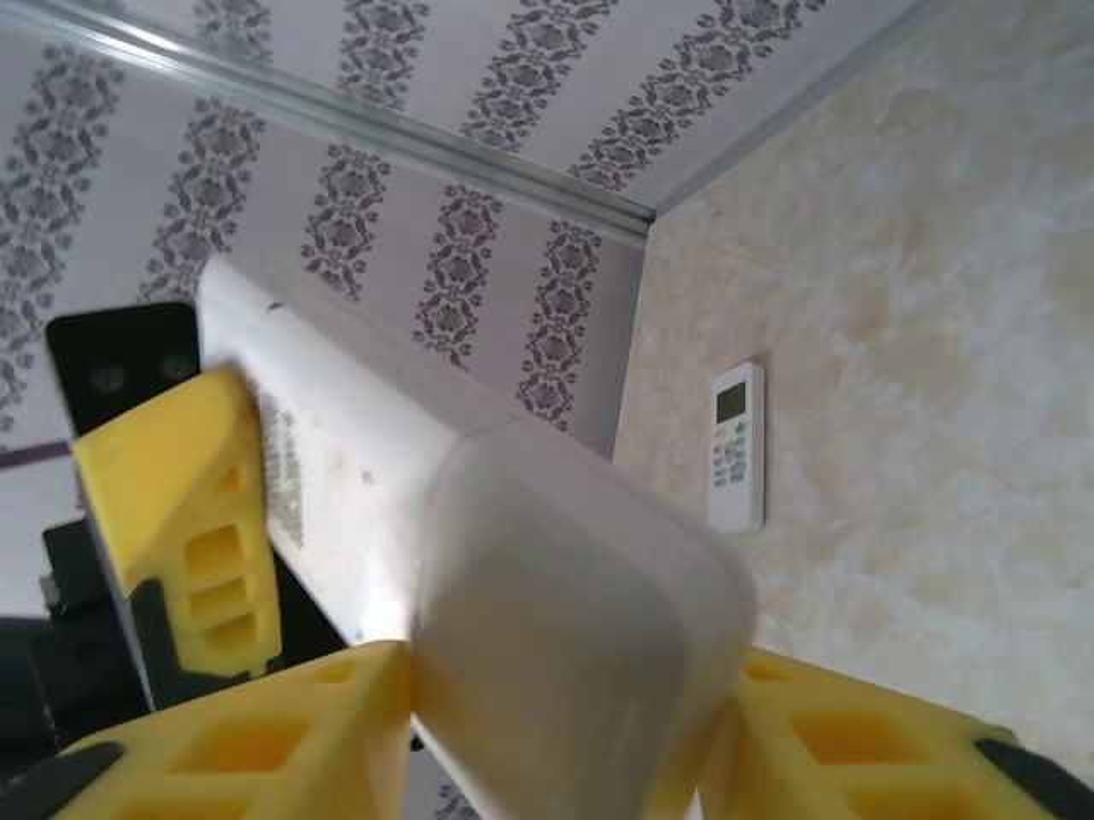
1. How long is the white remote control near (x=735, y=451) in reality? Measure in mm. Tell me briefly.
The object referred to as the white remote control near (x=735, y=451) is roughly 131mm long.
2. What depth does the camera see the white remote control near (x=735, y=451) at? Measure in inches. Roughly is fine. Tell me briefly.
Looking through the camera, the white remote control near (x=735, y=451) is about 20in away.
